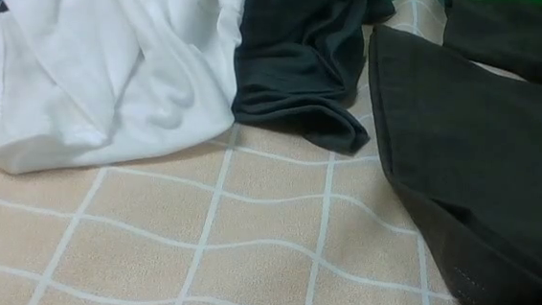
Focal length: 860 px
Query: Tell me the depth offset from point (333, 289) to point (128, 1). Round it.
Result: 9 centimeters
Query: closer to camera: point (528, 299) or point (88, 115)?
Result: point (528, 299)
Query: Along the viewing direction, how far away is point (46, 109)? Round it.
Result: 40 centimeters
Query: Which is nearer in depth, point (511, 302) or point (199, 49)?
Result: point (511, 302)
